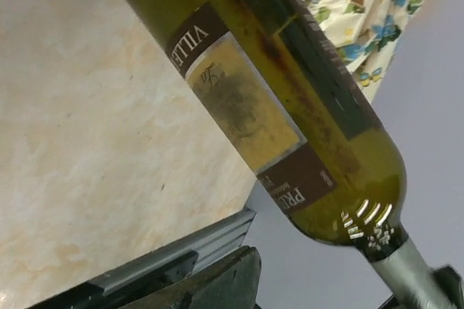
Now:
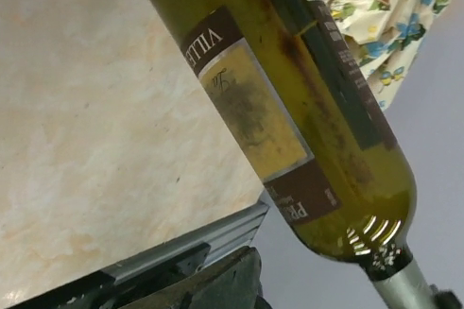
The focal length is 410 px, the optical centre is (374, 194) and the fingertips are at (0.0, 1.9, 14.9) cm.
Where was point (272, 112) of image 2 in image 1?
[263, 101]
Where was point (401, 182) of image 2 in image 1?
[390, 167]
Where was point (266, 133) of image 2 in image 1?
[258, 122]
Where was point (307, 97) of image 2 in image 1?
[290, 94]
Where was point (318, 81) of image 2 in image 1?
[301, 77]
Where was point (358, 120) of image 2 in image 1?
[343, 109]
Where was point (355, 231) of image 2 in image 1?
[349, 214]
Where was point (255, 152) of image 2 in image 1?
[248, 143]
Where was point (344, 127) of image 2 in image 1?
[329, 120]
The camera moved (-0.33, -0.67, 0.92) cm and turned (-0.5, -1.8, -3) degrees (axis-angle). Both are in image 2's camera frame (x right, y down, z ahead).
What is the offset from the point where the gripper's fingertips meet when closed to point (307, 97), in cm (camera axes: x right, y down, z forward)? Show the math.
In image 1: (290, 94)
Lens distortion: small
Corrected for the turn = (290, 94) rotated by (0.5, 1.8, 3) degrees = (309, 87)
Parallax in y = 87 - 97 = -10 px
Pixels from centre = 87 - 194 = -107 px
Depth = (focal length × move down - pixels from centre × move ahead) / parallax = (410 × (-0.67) - (-107) × 0.92) / (-10) = (-274.7 - (-98.44)) / (-10) = -176.26 / (-10) = 17.6 cm
Right of the camera = (x - centre x) × depth / focal length = (307 - 374) × 17.6 / 410 = -2.9 cm
Down from the camera = (y - centre y) × depth / focal length = (97 - 194) × 17.6 / 410 = -4.2 cm
Offset = (right, down, depth) - fingertips = (-2.9, -4.2, 17.6) - (0.0, 1.9, 14.9) = (-2.9, -6.1, 2.7) cm
Between the fingers? no
